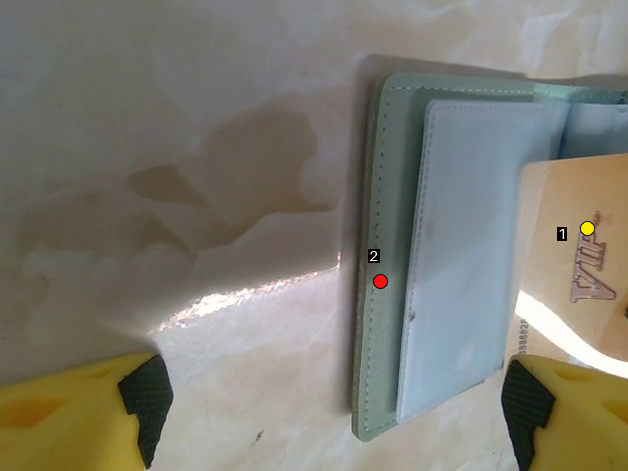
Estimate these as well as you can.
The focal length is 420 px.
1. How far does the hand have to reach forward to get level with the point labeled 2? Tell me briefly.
Around 2.3cm to go.
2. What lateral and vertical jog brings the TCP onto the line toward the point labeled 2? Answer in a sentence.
You'd go 1.2cm right and 0.9cm up.
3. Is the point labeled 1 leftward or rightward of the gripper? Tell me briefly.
Right, no doubt.
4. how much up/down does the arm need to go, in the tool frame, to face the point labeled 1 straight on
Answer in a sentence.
Jog 1.1cm up.
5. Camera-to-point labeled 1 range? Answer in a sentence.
The point labeled 1 sits about 13.4cm away.
